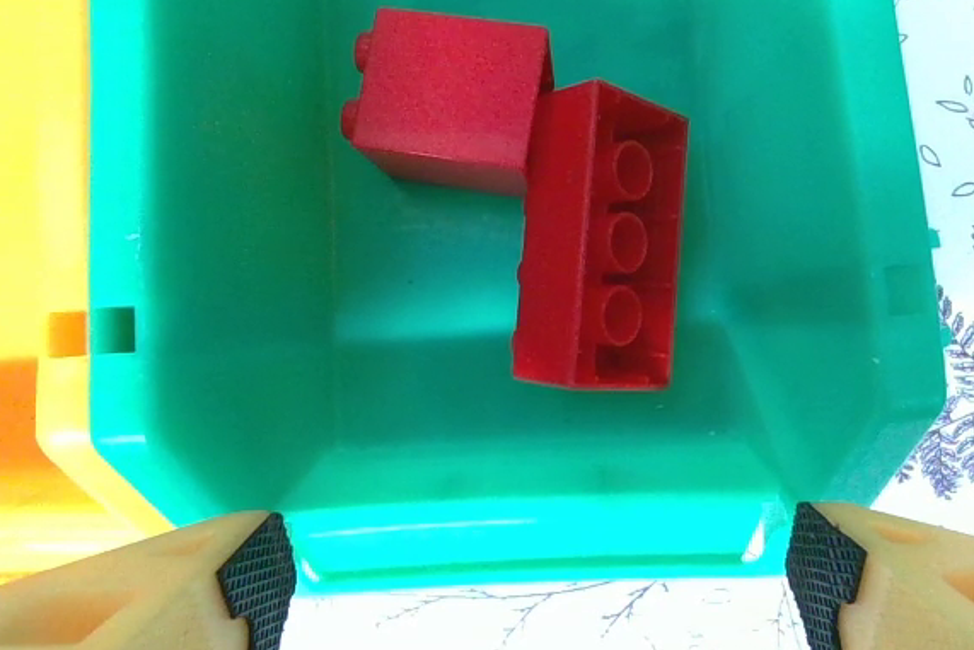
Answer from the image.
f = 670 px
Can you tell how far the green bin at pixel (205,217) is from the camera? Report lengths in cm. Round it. 11 centimetres.
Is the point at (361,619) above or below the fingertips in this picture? Below.
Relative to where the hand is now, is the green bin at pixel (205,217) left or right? Left.
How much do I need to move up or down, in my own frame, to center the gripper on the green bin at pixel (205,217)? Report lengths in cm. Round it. Up: 3 centimetres.
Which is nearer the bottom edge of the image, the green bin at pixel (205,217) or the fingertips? The fingertips.
